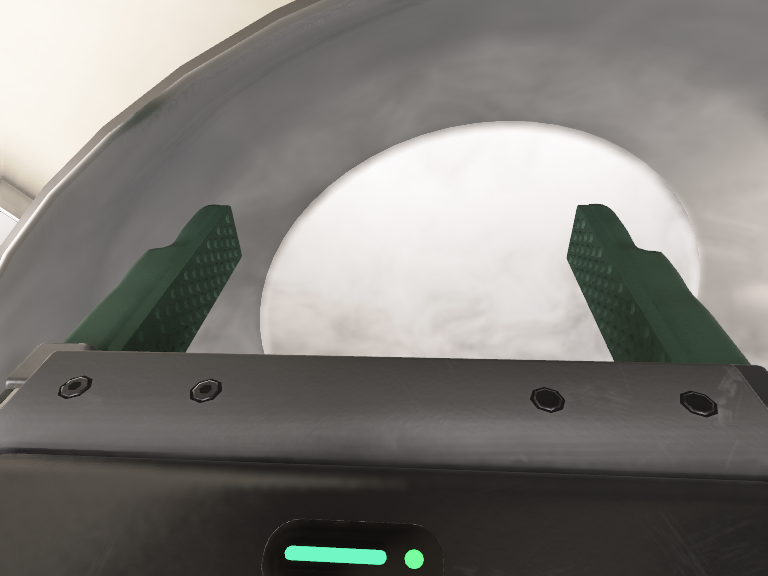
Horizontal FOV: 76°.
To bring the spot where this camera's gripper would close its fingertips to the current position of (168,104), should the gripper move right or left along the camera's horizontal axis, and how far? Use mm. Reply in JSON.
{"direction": "left", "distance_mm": 61}

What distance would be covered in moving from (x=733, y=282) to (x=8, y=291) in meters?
0.427

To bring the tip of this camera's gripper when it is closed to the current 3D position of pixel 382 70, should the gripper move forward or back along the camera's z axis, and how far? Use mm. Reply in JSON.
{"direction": "forward", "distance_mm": 75}

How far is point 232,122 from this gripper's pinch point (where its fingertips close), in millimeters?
105

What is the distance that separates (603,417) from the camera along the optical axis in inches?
2.65

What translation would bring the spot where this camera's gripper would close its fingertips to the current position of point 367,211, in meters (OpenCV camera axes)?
(-0.016, -0.033, 0.168)

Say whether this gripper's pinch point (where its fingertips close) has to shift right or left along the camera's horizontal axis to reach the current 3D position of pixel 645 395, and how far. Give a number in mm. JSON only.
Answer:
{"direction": "right", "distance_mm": 32}

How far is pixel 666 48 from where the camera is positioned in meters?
0.233

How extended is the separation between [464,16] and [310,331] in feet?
0.835

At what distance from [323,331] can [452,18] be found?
249mm

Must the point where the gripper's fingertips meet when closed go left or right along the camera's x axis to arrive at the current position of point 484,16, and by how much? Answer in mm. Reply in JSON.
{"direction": "right", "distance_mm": 37}

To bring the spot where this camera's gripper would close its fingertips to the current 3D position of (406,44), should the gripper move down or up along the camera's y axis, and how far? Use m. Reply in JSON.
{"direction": "up", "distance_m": 0.089}

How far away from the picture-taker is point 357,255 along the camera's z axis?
35.0 centimetres

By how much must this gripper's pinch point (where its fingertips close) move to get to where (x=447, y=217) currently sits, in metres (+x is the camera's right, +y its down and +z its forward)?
(0.038, -0.030, 0.173)

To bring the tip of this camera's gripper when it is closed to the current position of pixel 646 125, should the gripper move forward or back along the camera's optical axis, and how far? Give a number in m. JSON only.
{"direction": "forward", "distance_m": 0.125}

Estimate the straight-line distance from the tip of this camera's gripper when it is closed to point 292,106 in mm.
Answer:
112

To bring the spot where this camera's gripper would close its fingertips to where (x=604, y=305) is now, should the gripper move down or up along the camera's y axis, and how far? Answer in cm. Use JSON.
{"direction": "down", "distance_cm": 2.3}

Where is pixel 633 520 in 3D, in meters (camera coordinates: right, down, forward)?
(0.028, 0.026, 0.054)

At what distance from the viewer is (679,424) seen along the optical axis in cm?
6.6

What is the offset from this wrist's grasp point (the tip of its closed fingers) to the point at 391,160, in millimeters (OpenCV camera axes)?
(-1, -62, 149)
